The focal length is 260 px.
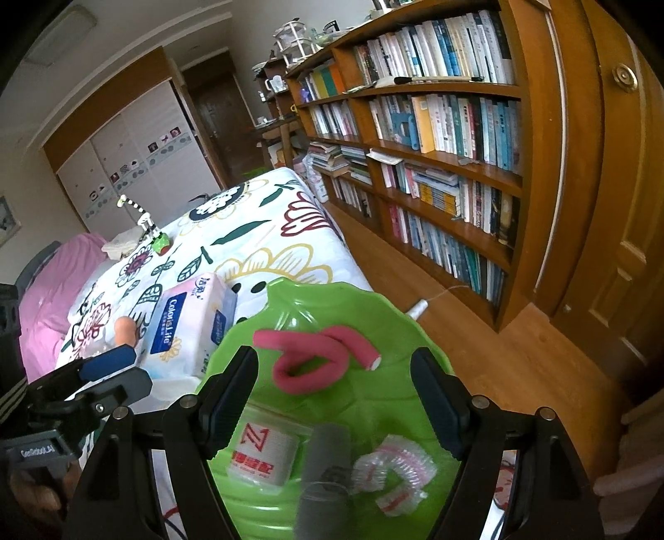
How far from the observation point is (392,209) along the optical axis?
126.1cm

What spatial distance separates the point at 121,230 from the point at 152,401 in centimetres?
414.0

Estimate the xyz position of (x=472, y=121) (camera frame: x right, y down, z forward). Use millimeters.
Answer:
(408, -467, 556)

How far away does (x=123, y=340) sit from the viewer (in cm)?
26.5

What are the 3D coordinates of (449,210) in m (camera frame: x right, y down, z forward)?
(0.454, -0.278, 0.896)

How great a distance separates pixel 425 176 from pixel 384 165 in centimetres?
28.8

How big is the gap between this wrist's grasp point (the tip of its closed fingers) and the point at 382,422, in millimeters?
65

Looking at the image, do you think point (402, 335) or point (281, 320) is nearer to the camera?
point (402, 335)

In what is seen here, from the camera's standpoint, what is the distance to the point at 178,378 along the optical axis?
0.168 m

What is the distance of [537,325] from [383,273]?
31.49 inches

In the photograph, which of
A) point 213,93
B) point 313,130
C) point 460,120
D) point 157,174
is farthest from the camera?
point 213,93

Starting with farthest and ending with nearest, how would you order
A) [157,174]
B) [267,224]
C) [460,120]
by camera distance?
[157,174] > [460,120] > [267,224]

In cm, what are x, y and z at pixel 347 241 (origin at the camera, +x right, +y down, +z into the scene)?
(9.0, -24.7, 157.4)

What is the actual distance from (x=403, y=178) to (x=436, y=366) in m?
1.129

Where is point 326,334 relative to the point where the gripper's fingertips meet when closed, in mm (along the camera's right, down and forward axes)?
(-5, 1, 51)

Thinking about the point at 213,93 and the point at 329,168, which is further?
the point at 213,93

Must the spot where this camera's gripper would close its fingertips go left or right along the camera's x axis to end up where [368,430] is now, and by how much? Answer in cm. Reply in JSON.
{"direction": "right", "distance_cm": 2.2}

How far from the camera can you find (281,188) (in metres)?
0.482

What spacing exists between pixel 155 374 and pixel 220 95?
5.609 meters

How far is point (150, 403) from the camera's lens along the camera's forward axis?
20.7 cm

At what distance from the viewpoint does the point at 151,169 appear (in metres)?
2.697

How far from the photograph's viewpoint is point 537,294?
0.794m

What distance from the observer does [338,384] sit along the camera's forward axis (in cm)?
17.5

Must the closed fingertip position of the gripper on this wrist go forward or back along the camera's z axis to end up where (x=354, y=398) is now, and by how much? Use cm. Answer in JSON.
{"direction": "forward", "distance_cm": 3.7}

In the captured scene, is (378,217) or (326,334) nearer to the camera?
(326,334)

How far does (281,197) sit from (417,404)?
41.4 cm

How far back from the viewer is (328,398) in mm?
172
